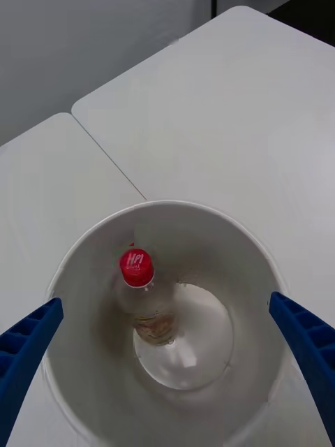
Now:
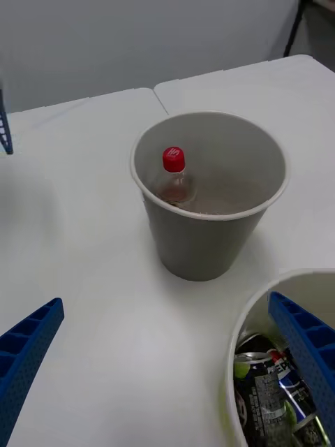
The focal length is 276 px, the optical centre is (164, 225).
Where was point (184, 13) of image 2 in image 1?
out of view
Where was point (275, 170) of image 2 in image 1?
[262, 283]
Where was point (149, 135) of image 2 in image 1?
[65, 280]
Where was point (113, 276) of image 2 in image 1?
hidden
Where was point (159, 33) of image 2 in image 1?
[59, 31]
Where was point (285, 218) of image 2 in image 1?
[279, 261]
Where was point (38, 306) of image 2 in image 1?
out of view
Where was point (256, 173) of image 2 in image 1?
[233, 267]
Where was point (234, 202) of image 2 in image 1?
[213, 281]
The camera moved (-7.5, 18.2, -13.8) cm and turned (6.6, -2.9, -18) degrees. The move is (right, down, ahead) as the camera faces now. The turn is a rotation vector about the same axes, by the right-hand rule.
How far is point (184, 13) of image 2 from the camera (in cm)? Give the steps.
Match in image 1: out of view, so can't triangulate
Depth ≈ 103.4 cm
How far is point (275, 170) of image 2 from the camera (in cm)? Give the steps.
Match in image 1: (262, 283)
Lens distortion: small
Without the rotation = (262, 283) rotated by (-6.6, 2.9, 18) degrees = (253, 350)
Disparity in y = 350 - 170 = 180 px
Pixels from centre = 350 - 225 = 125 px
Depth = (focal length * move down - pixels from centre * move ahead) / disparity = (276 * 18.2 - 125 * (-13.8)) / 180 = (5023.2 - (-1725)) / 180 = 6748.2 / 180 = 37.5 cm
